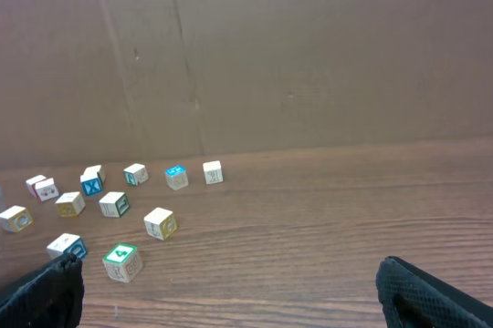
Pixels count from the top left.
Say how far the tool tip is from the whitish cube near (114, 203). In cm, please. Roughly 41 cm
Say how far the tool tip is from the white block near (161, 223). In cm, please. Roughly 32 cm
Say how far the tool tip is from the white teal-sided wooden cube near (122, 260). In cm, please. Roughly 28 cm
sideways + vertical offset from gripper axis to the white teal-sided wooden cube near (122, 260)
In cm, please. Left: 13 cm, down: 17 cm
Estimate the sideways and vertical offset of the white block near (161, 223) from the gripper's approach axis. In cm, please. Left: 10 cm, down: 17 cm
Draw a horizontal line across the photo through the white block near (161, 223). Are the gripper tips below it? Yes
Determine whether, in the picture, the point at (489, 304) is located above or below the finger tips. Below
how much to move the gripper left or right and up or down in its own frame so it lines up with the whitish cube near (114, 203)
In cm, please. Left: 19 cm, down: 18 cm
